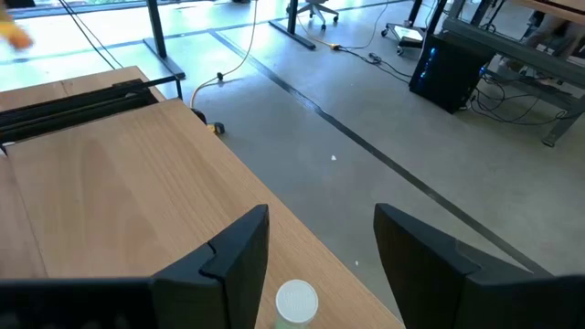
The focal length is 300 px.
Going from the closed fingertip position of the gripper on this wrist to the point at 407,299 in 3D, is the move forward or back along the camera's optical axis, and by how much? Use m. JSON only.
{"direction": "back", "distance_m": 0.027}

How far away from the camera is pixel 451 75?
7.740 feet

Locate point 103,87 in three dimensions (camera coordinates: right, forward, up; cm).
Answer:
(-44.3, 66.7, 17.6)

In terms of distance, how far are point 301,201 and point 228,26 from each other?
241.2cm

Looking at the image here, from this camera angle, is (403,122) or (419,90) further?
(419,90)

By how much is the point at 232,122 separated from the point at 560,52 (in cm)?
258.1

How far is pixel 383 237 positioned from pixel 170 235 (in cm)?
22.5

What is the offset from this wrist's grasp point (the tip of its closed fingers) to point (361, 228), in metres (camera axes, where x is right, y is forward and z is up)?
(0.313, 1.413, -0.307)

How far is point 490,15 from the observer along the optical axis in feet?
9.549

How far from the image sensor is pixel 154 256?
25.0 cm

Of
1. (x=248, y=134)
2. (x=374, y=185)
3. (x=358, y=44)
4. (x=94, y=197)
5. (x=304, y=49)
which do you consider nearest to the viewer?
(x=94, y=197)

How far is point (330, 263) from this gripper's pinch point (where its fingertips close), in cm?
17.2

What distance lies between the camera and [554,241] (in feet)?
5.266

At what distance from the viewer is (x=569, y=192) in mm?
1926

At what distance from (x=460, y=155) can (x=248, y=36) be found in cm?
230.7

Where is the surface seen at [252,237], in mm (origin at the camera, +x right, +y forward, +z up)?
(-12, 79, -19)

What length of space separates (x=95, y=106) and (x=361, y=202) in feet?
4.402

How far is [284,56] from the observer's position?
2.820 meters

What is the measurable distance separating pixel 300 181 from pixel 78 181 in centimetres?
143.5

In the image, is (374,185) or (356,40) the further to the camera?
(356,40)

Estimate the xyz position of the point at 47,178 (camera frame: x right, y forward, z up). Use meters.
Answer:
(-0.251, 0.293, -0.014)

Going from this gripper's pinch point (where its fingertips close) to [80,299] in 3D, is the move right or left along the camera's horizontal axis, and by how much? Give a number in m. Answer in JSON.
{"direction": "left", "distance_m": 0.037}

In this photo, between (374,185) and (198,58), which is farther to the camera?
(198,58)

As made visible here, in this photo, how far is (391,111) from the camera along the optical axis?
7.749 feet

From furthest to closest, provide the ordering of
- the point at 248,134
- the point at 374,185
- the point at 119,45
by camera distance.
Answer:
the point at 119,45 → the point at 248,134 → the point at 374,185

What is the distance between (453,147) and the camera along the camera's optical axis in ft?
6.950

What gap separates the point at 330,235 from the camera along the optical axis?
1471mm
